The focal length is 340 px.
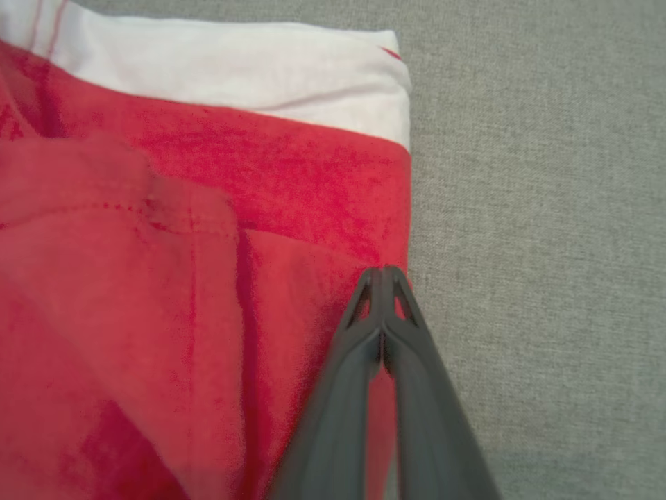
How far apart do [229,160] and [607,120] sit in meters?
0.166

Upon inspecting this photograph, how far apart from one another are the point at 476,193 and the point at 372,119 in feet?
0.177

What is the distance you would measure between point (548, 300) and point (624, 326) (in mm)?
33

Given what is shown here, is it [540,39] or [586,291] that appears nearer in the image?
[586,291]

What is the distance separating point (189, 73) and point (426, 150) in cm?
9.4

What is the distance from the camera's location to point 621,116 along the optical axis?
14.3 cm

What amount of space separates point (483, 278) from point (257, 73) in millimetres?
114

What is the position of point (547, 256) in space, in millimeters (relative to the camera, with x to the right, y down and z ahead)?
(88, 3, 132)

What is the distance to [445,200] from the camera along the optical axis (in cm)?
14.0

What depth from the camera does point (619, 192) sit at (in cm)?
13.6

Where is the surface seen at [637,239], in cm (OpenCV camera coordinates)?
(12.9, -0.5, 13.1)

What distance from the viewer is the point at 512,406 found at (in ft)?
0.406

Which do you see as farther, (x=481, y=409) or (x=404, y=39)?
(x=404, y=39)

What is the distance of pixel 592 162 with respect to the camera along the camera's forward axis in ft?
0.456

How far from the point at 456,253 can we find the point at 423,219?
2.0cm

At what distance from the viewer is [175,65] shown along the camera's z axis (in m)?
0.123

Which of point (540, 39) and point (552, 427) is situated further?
point (540, 39)

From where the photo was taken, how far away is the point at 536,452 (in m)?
0.121

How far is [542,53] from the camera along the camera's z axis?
0.153 m

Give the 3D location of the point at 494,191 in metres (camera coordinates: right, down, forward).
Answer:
(0.068, -0.025, 0.139)

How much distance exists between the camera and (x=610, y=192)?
13.6 cm
